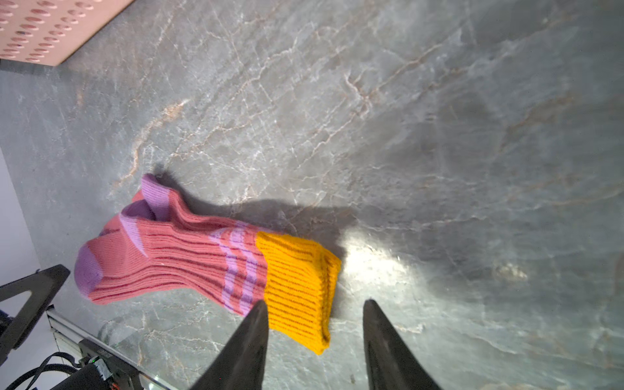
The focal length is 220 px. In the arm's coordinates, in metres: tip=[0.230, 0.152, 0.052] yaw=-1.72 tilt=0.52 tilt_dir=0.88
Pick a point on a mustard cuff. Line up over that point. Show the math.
Mustard cuff: at (297, 280)
Going straight down, the gripper lands at: (342, 269)
Offset right in the picture ≈ -0.021 m
Offset up in the picture ≈ -0.005 m
Picture right, in the arm's axes = (cos(yaw), sin(yaw)) = (cos(-1.72), sin(-1.72)) = (-0.149, -0.989)
Picture up, in the arm's axes = (-sin(yaw), cos(yaw)) = (0.989, -0.149)
Move = offset right · picture right + offset up · picture up = -0.021 · (-0.149, -0.989) + (-0.005) · (0.989, -0.149) = (-0.002, 0.022) m
New position = tip + move = (0.230, 0.152) + (-0.002, 0.022) = (0.228, 0.174) m
Distance to move = √((-0.002)² + 0.022²) = 0.022 m
Lined up before moving (within 0.02 m)? 0.022 ≥ 0.02, so no
